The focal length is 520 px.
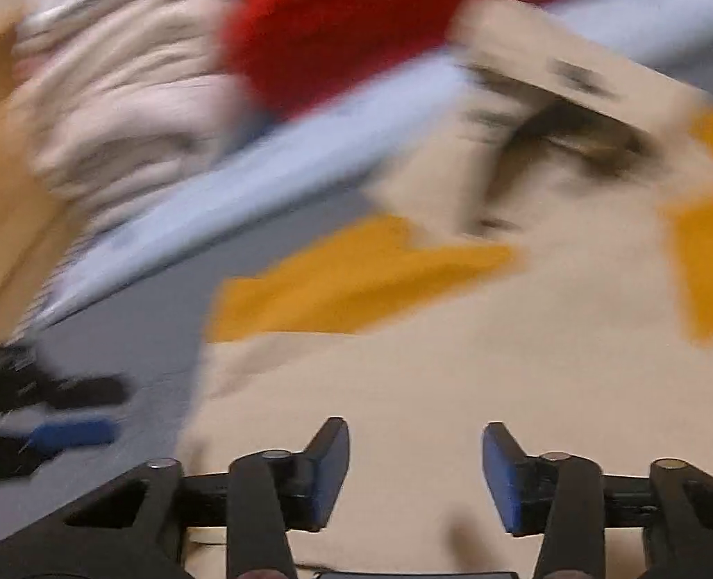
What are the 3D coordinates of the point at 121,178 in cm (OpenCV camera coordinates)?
(-47.1, -22.2, 94.3)

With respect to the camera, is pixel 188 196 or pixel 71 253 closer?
pixel 188 196

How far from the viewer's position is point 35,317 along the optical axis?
98.3 cm

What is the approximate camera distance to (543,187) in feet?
1.190

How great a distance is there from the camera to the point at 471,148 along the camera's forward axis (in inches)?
14.27

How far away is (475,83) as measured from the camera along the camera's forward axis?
514mm

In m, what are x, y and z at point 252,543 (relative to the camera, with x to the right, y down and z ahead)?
(-0.016, 0.036, 0.067)

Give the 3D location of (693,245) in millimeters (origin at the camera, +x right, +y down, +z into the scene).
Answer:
(194, -28, 255)

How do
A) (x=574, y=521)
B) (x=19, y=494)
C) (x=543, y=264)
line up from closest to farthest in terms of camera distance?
(x=574, y=521), (x=543, y=264), (x=19, y=494)

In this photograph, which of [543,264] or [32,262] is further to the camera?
[32,262]

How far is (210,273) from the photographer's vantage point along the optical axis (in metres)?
0.631

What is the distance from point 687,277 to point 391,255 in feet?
0.738

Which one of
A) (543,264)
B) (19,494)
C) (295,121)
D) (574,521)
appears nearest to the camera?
(574,521)

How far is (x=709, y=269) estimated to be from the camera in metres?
0.240

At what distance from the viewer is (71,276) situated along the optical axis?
3.135 feet

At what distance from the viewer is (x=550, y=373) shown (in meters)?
0.262

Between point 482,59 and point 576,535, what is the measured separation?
467mm

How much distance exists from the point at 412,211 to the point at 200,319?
29.3 centimetres

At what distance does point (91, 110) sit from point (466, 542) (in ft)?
3.169

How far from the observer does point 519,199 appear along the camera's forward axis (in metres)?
0.369

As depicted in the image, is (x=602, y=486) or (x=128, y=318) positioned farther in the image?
(x=128, y=318)

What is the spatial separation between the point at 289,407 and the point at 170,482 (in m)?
0.261

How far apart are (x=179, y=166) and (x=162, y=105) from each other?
11.6cm
